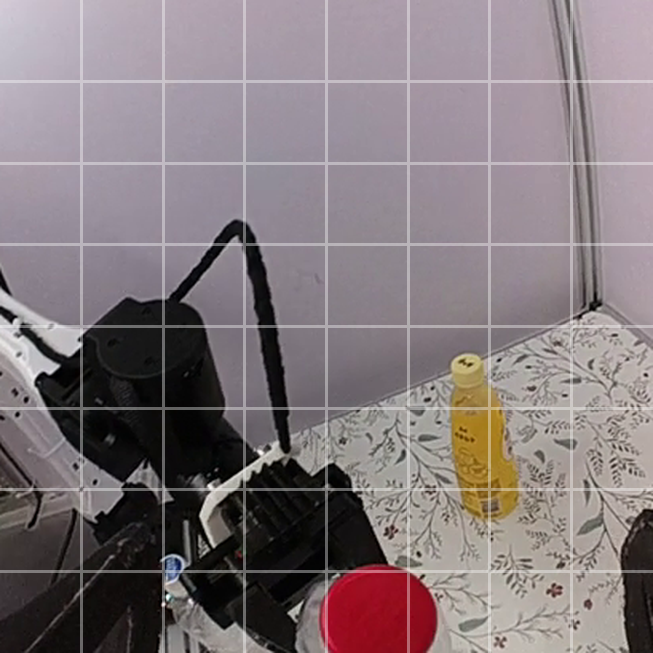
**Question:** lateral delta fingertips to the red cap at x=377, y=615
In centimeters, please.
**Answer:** 0.3 centimeters left

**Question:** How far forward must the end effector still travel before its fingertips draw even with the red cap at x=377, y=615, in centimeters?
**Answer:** 1.0 centimeters

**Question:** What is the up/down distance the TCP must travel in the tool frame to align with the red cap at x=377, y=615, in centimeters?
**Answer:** 4.2 centimeters down

